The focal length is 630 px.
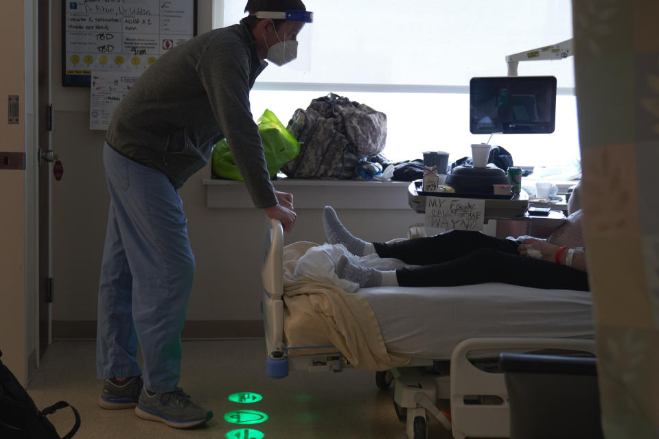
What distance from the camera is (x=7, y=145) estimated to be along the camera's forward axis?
2.49 meters

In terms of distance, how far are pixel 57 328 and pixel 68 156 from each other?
0.91 m

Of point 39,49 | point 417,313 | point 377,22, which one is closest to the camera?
point 417,313

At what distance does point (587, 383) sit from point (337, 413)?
4.86 ft

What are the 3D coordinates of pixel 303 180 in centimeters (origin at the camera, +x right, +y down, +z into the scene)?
(-14, -21, 332)

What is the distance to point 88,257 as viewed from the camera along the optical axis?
328 centimetres

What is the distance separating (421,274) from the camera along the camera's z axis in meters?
2.24

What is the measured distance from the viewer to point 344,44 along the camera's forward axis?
3410 mm

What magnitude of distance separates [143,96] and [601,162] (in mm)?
1913

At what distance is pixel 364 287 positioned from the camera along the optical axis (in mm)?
2188

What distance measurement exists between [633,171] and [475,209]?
5.66 ft

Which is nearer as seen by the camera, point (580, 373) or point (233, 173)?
point (580, 373)

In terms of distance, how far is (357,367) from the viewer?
79.4 inches

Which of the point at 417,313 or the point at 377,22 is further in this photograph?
the point at 377,22

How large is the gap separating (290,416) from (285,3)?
4.95 feet

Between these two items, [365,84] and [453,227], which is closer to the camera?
[453,227]

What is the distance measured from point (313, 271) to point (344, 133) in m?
1.36

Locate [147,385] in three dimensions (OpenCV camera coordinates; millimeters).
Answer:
(-674, 613, 2312)

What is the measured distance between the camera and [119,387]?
2.42m

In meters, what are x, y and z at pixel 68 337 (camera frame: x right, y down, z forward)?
(-1.38, 0.62, 3.30)

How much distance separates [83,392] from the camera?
2.58 metres

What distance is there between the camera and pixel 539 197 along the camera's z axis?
298 centimetres

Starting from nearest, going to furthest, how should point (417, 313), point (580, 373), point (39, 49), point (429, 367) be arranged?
point (580, 373) → point (417, 313) → point (429, 367) → point (39, 49)
